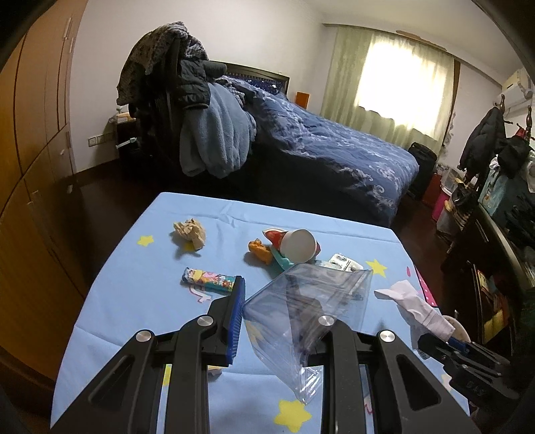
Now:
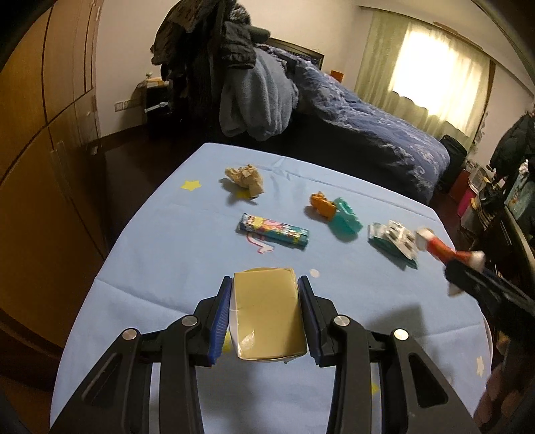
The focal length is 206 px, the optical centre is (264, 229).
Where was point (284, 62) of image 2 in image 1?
[242, 94]
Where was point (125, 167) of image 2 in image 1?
[100, 204]
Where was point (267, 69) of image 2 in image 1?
[223, 106]
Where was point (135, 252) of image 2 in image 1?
[103, 304]
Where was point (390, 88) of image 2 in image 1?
[356, 104]
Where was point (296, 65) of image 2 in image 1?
[254, 97]
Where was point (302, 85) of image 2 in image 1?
[259, 117]
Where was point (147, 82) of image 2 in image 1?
[118, 117]
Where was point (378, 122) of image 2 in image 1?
[337, 144]
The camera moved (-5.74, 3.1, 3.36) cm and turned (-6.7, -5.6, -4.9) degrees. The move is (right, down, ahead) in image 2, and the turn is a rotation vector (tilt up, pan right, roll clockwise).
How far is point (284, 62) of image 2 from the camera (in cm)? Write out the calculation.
Same point in image 1: (242, 94)
Lens distortion: too large to triangulate
Estimated depth ≈ 67.3 cm
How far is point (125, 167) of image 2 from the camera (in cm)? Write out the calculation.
Same point in image 1: (100, 204)
Lens distortion: too large to triangulate
Estimated depth ≈ 116.2 cm
